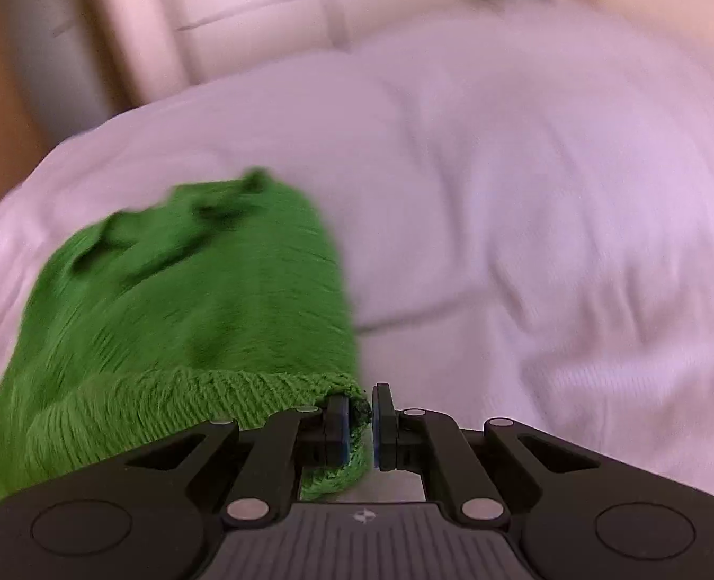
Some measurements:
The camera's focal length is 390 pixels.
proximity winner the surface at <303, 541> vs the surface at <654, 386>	The surface at <303, 541>
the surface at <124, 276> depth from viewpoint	291 mm
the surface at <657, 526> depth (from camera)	41 mm
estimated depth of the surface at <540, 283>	285 mm
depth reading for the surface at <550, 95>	367 mm
